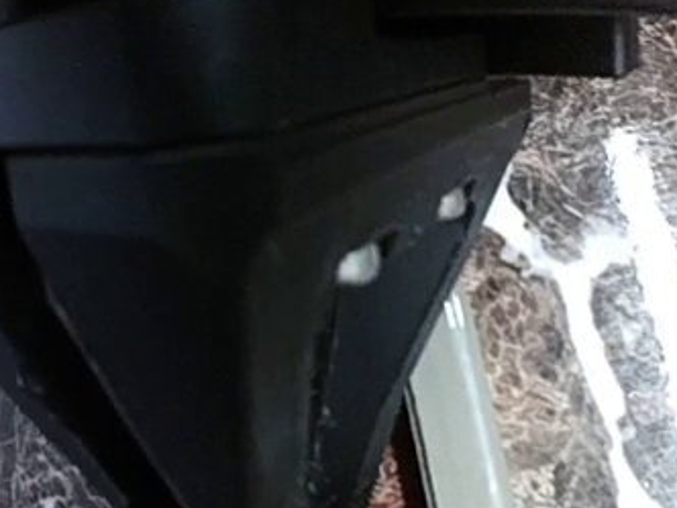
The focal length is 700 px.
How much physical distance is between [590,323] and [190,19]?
4.40 inches

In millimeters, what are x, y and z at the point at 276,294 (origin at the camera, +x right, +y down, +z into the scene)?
(-4, 3, 46)

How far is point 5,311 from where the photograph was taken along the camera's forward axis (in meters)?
0.062

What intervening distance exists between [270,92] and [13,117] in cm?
1.9

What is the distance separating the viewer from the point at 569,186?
13.7cm

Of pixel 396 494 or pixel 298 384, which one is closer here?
pixel 298 384

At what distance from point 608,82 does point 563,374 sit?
0.064m

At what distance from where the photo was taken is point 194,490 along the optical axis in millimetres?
66

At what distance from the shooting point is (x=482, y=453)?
105 mm

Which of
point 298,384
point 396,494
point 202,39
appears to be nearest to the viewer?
point 202,39

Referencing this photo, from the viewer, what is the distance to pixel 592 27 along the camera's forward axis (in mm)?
66

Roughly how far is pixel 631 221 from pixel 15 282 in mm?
115

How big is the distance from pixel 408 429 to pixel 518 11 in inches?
3.07

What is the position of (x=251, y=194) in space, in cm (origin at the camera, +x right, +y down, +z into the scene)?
(-0.5, -0.3, 4.0)

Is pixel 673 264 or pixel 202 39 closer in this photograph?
pixel 202 39

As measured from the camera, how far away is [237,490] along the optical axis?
62 mm

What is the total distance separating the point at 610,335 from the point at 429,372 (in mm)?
42

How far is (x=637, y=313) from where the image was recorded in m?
0.128

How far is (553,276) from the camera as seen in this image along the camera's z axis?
13.2cm

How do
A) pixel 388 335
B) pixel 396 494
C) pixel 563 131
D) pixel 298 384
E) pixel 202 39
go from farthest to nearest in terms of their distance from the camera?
1. pixel 563 131
2. pixel 396 494
3. pixel 388 335
4. pixel 298 384
5. pixel 202 39

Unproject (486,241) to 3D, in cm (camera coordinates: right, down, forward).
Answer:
(2.9, -0.2, 13.6)

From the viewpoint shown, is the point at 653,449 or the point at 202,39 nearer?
the point at 202,39

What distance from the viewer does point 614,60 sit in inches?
2.65
